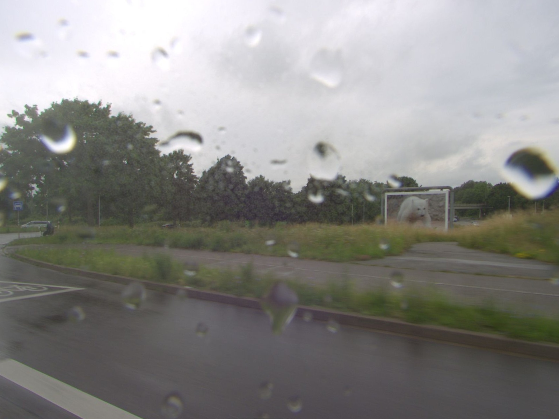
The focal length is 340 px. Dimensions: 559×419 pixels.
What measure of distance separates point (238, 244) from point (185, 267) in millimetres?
5423

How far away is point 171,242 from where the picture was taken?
15.9 metres

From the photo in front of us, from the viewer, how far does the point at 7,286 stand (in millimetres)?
7444

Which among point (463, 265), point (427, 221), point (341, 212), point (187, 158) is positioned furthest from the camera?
point (341, 212)

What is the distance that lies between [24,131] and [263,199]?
138ft

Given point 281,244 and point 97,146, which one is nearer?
point 281,244

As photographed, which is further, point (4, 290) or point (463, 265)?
point (463, 265)

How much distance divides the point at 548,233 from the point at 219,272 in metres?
11.9

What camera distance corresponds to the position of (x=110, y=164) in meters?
30.2

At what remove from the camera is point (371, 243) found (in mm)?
12070

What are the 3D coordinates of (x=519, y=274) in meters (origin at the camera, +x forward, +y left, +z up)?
(8.02, -5.36, -1.40)

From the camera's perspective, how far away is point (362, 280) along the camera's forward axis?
25.4ft

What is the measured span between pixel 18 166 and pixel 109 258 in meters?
27.5

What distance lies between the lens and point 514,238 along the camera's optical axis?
46.9ft

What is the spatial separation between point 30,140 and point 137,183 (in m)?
9.29

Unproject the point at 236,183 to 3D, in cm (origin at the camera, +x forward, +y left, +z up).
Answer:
(5930, 749, 426)

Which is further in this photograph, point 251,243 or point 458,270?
point 251,243

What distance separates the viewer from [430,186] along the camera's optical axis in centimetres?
4219

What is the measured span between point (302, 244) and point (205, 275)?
6.10m

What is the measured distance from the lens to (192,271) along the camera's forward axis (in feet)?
25.8

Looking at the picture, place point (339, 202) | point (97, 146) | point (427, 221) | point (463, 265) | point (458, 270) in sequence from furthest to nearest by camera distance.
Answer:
point (339, 202) → point (427, 221) → point (97, 146) → point (463, 265) → point (458, 270)

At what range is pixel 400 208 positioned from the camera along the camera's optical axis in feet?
146

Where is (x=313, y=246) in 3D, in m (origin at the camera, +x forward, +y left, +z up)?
(12.99, -1.26, -1.34)
